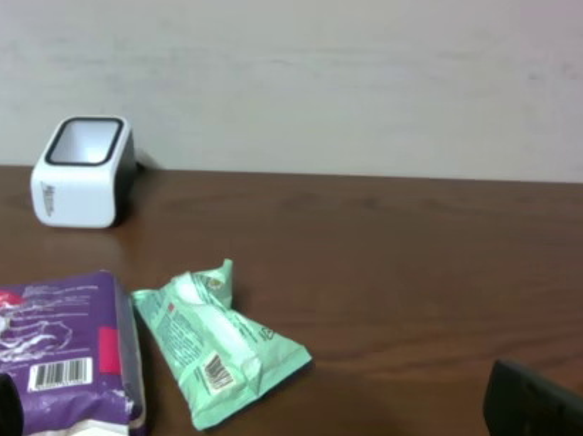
If a conveyor moved the purple pack sideways until it reached the gripper, would it carry the purple pack right or left in the camera image?
Right
If we keep only the pixel columns to the right of the green packet at pixel (229, 358)'s center, is the purple pack's center kept?
No
